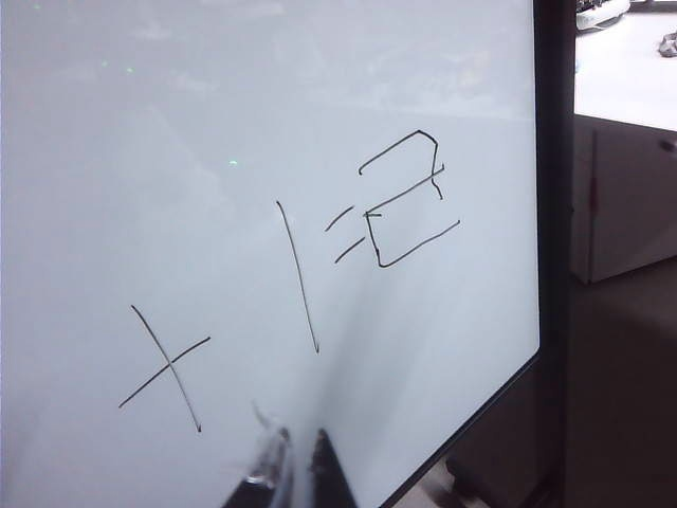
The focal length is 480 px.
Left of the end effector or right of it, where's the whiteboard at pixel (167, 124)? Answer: left
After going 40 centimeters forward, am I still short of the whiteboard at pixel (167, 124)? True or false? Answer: False.
